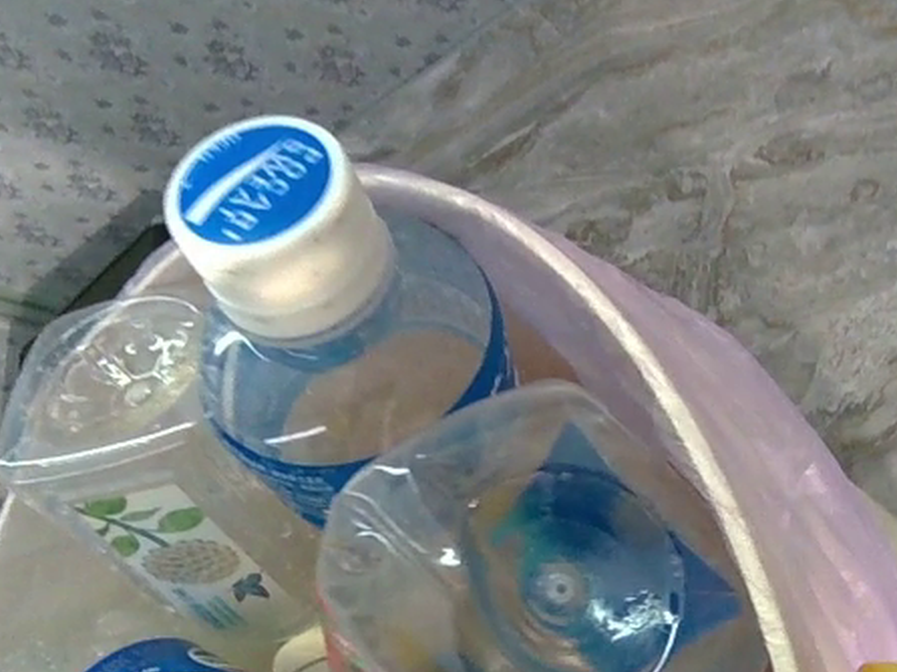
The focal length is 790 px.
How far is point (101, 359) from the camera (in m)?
0.196
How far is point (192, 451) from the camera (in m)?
0.183
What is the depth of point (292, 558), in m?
0.212
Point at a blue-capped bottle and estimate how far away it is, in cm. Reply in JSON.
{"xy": [314, 310], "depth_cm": 12.7}
